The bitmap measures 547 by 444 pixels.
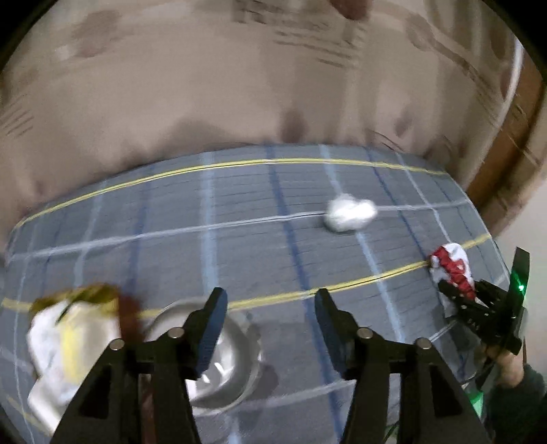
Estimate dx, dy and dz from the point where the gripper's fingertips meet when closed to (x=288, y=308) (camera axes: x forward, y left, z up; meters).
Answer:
(0.079, -0.020, -0.042)

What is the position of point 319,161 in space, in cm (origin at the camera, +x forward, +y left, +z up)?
(34.1, -8.5, 12.8)

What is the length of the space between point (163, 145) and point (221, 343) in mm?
304

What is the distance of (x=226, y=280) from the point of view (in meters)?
0.223

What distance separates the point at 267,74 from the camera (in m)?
0.243

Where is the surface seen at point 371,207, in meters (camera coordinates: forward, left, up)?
(0.257, -0.136, 0.037)

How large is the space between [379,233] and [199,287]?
0.820 feet

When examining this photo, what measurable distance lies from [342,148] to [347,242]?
0.671ft

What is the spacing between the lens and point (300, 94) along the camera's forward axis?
0.277 m

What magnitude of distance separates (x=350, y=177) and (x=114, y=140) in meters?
0.406

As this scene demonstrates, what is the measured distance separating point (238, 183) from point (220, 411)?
11.44 inches

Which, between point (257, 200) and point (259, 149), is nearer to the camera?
point (257, 200)

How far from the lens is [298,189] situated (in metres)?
0.307

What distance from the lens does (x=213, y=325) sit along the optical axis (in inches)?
3.47

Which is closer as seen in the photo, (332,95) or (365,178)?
(332,95)

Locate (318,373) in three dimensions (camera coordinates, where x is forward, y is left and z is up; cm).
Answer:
(17.1, -4.8, -13.7)

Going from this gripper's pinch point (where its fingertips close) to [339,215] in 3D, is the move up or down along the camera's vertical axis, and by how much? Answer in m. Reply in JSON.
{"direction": "up", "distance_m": 0.059}

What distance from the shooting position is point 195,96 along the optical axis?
243mm

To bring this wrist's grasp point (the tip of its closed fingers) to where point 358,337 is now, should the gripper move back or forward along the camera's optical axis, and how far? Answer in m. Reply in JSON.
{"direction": "back", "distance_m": 0.058}

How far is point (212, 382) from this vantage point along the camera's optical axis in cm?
13.1

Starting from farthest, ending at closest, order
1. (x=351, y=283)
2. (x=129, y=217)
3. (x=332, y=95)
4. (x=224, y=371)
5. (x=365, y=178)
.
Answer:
(x=365, y=178), (x=332, y=95), (x=129, y=217), (x=351, y=283), (x=224, y=371)

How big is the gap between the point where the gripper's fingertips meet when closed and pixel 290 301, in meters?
0.094

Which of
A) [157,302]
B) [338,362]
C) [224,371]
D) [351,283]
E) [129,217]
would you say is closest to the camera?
[338,362]

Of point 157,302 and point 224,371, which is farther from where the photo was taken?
point 157,302

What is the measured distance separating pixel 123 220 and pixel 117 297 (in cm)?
14.5

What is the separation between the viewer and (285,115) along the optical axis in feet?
1.021

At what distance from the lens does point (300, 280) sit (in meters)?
0.229
